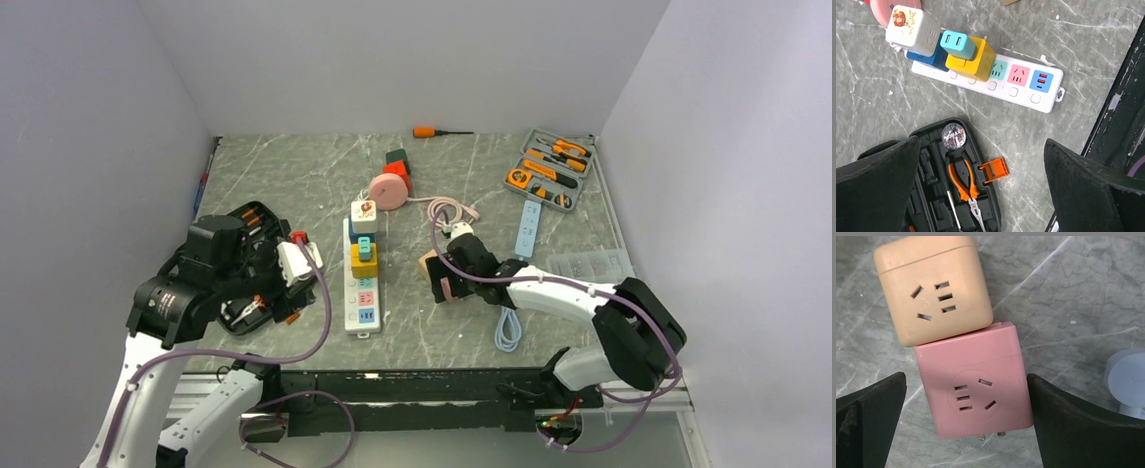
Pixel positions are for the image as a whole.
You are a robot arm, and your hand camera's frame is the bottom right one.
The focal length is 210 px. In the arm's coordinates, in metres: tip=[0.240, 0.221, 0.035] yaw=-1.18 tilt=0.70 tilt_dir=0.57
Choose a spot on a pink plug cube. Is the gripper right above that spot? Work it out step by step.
Pink plug cube: pixel (972, 381)
Spot straight below the gripper: (965, 377)
Offset right in the image ≈ 0.009 m
Offset up in the image ≈ 0.007 m
Image right, in the arm's axes = (cos(yaw), sin(yaw)) = (cos(-1.18), sin(-1.18)) = (0.381, -0.925)
Image up, in the arm's axes = (-sin(yaw), cos(yaw)) = (0.925, 0.381)
Move = offset right × image right + offset up × image up = 0.009 × (0.381, -0.925) + 0.007 × (0.925, 0.381) = (0.010, -0.006) m
Goal = tip + move = (0.240, 0.221) + (0.010, -0.006) = (0.250, 0.215) m
Length of the move = √(0.010² + (-0.006)²) = 0.012 m
Lined up (within 0.02 m)? 0.012 < 0.02, so yes
